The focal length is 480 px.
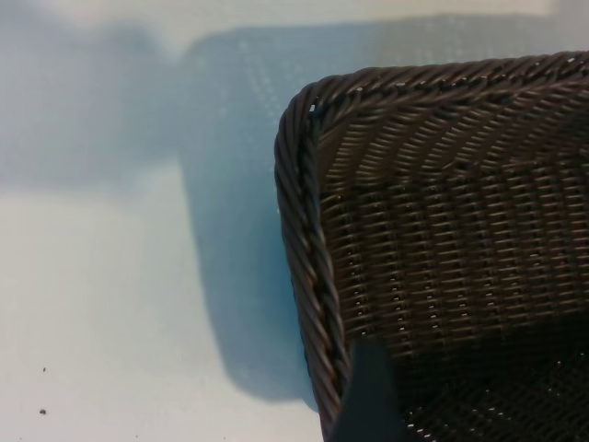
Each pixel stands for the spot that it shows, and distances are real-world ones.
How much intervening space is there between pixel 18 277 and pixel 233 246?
0.340 feet

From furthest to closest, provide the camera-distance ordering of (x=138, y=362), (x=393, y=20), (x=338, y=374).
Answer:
(x=393, y=20) → (x=138, y=362) → (x=338, y=374)

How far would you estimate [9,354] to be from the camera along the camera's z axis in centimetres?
22.3

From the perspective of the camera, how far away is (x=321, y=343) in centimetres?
18.3

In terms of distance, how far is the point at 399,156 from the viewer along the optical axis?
246mm

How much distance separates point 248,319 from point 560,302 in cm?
18.8

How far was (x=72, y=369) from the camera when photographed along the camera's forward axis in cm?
23.0

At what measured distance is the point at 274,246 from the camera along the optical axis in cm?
27.0

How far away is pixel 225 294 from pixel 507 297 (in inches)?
6.47

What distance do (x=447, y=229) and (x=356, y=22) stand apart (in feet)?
0.461

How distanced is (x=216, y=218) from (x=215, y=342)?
0.216ft

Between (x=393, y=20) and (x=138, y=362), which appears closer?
(x=138, y=362)

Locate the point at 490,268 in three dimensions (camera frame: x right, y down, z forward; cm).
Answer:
(11.2, 3.5, 28.0)

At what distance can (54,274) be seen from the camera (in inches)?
9.19

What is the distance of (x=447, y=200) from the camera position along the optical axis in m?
0.274

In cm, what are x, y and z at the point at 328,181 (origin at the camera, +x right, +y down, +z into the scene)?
(1.5, -1.4, 25.5)

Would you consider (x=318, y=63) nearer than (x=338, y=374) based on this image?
No

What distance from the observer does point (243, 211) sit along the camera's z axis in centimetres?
26.7

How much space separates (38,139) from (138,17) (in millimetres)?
85

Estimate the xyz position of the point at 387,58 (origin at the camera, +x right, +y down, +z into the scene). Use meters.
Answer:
(0.055, -0.095, 0.302)

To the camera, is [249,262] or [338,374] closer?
[338,374]

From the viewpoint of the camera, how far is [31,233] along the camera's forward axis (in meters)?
0.232

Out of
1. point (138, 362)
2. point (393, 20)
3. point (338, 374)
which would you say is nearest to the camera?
point (338, 374)
